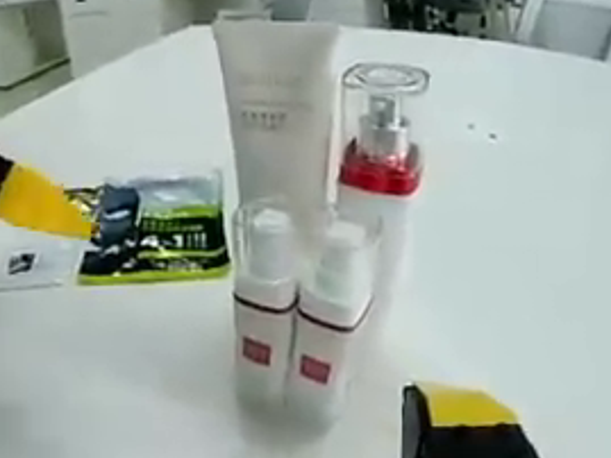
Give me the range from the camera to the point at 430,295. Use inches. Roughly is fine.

Approximately 13 inches.

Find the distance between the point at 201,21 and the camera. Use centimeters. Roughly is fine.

The camera is 279 centimeters from the point at 201,21.

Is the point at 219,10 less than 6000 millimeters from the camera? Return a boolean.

true

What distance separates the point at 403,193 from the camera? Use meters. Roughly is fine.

About 0.22 meters from the camera.

